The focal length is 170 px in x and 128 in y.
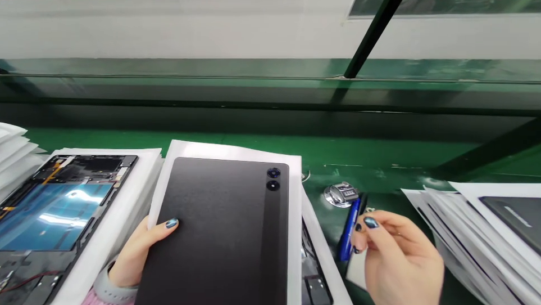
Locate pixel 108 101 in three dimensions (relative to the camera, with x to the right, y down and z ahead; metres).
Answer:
(-0.674, -0.277, 0.599)

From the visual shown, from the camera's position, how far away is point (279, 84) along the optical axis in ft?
2.73

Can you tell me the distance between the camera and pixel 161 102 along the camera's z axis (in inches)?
23.93

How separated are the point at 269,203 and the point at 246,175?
49mm

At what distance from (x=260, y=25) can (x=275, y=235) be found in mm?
2251

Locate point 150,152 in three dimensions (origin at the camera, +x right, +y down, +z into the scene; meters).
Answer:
(-0.229, 0.003, 0.306)

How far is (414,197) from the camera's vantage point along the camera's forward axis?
403 millimetres

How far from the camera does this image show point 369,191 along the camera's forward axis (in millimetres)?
426

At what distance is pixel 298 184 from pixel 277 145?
25.3 centimetres

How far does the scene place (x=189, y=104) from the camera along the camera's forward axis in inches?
24.05

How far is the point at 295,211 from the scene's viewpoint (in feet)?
0.82

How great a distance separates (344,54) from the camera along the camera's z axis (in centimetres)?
182.4

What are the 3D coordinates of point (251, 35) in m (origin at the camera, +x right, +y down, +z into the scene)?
(-0.198, -1.662, 1.656)

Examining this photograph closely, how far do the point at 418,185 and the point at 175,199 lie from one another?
0.49 meters

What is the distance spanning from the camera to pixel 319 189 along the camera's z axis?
1.362 ft

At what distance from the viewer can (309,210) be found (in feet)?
1.09
